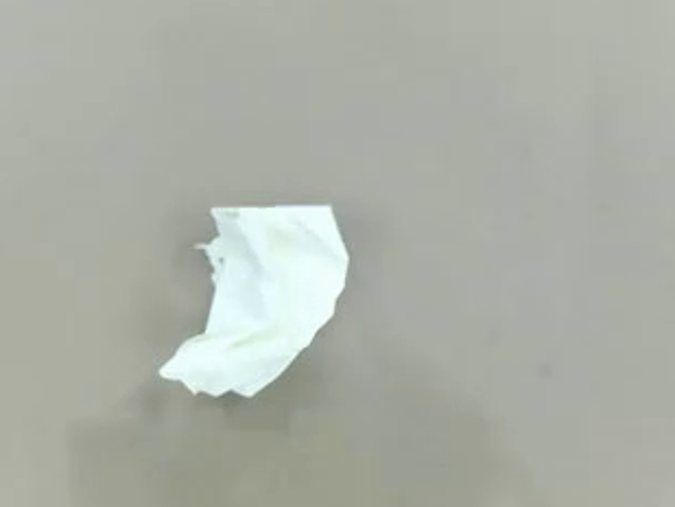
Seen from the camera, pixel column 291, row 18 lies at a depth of 307 mm.
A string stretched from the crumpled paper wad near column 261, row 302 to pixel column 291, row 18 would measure 114 mm.
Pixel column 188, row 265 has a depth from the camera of 295 mm.
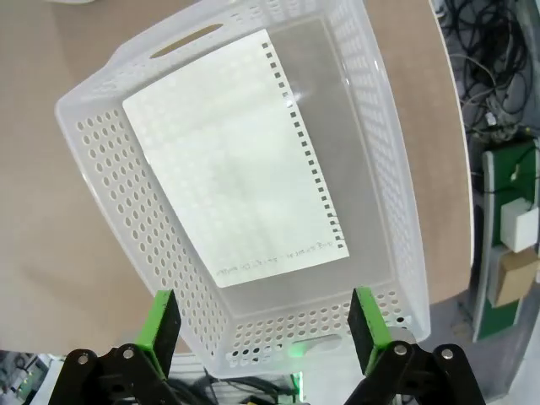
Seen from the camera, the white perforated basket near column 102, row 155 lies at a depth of 210 mm.
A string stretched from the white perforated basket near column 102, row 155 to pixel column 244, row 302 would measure 209 mm.
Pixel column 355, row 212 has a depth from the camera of 268 mm.
